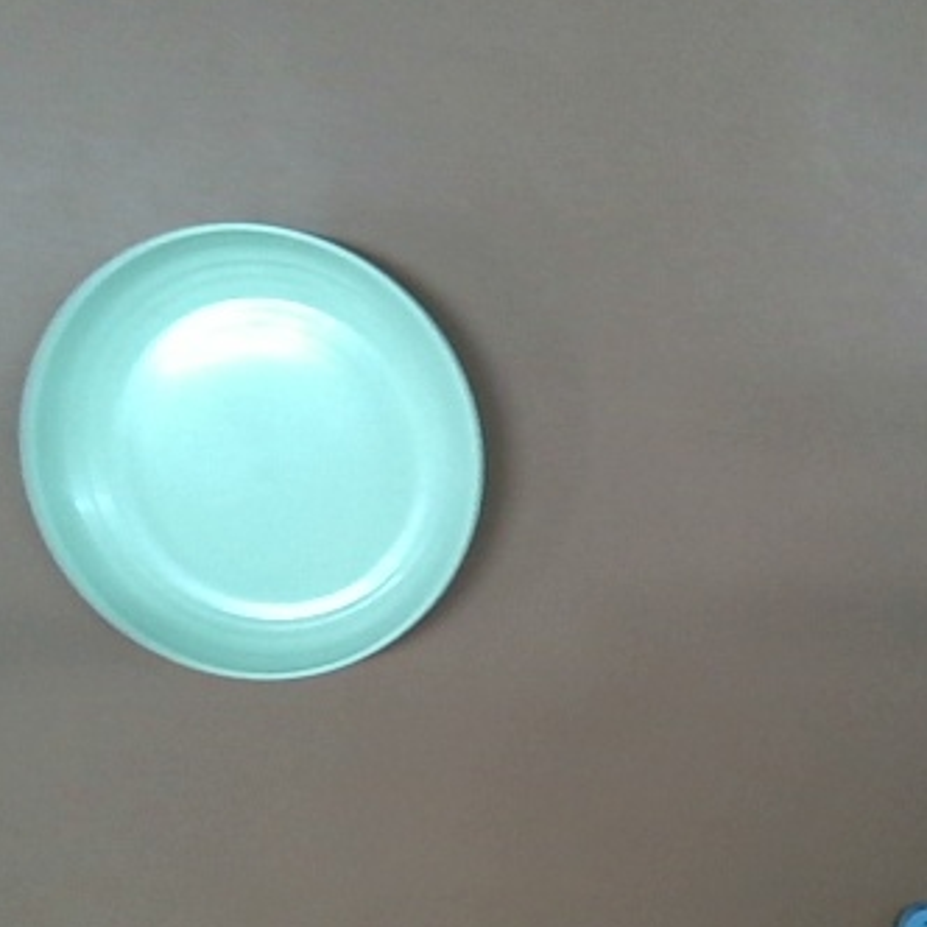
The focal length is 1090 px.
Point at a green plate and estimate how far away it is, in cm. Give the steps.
Position in the image: (252, 450)
Opposite edges: (39, 344), (466, 558)
Apparent span = √((466 − 39)² + (558 − 344)²) = 478 px
Actual span ≈ 20.2 cm
Distance = focal length × actual span / apparent span = 1090 × 20.2 / 478 = 46.1 cm
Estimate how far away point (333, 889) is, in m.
0.55
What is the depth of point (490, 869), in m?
0.55
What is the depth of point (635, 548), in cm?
50.9
